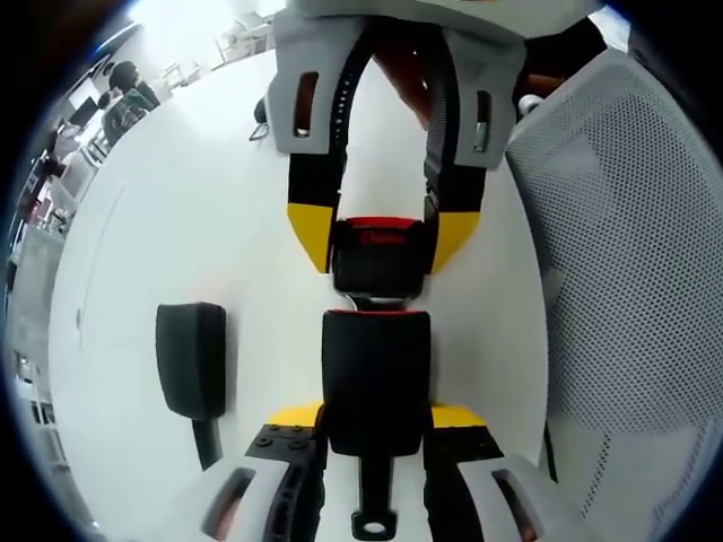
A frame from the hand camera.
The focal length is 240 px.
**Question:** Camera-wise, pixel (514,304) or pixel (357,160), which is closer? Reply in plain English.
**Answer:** Pixel (514,304), it seems.

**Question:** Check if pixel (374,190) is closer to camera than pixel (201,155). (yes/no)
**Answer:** yes

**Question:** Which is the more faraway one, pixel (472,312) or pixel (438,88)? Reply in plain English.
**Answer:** Pixel (472,312), by depth.

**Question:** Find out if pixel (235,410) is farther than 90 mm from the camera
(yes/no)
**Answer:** yes

